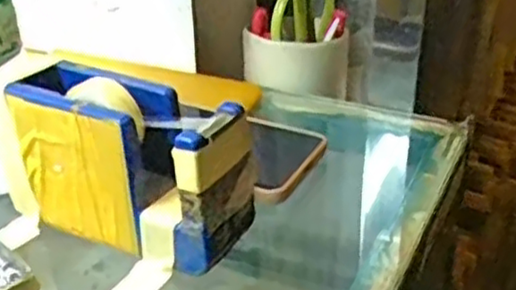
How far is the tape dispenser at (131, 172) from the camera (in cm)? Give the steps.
Edge pixels: (17, 139), (253, 196)
True size ≈ 12.3 cm
Apparent size = √((253 − 17)² + (196 − 139)²) = 243 px
Focal length ≈ 710 px
Distance = focal length × true size ÷ apparent size = 710 × 12.3 ÷ 243 = 35.9 cm
